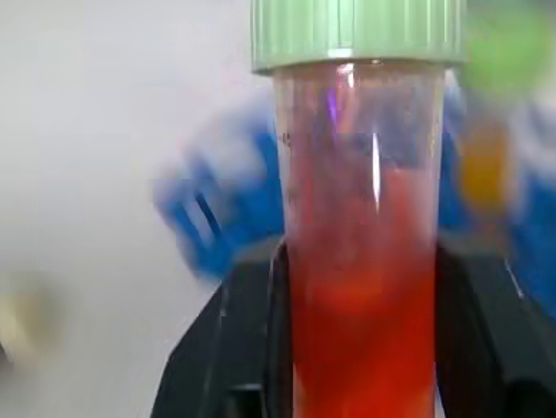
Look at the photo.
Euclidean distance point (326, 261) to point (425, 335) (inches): 0.9
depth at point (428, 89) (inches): 3.4
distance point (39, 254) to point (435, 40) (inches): 11.4
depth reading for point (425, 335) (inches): 3.7
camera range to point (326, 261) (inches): 3.6
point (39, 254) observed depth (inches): 12.6
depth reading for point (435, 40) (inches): 3.3
